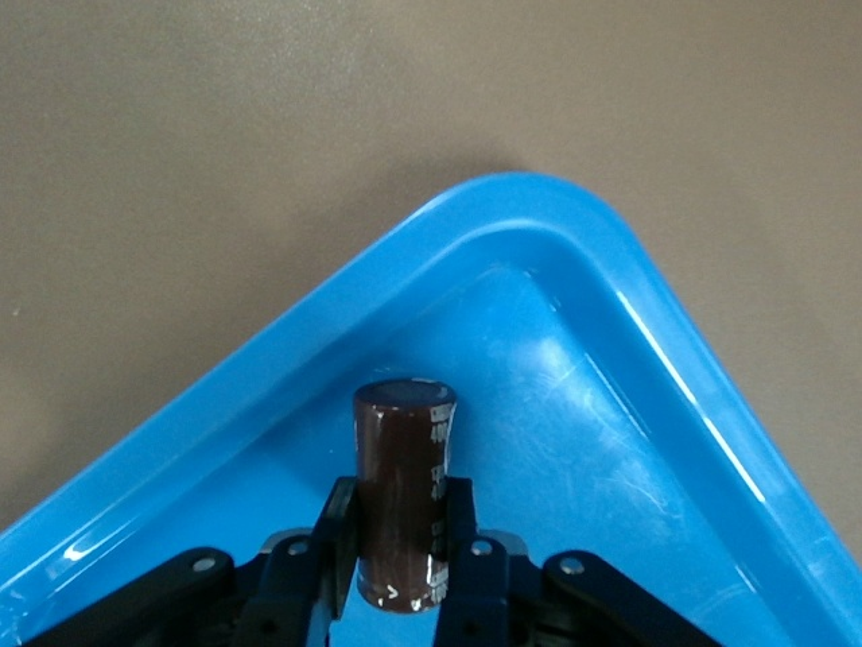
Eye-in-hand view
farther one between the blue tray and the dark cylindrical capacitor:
The blue tray.
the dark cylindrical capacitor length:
6.6 centimetres.
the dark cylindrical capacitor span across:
2.4 centimetres.
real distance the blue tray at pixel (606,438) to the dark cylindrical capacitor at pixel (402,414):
7.1 centimetres.
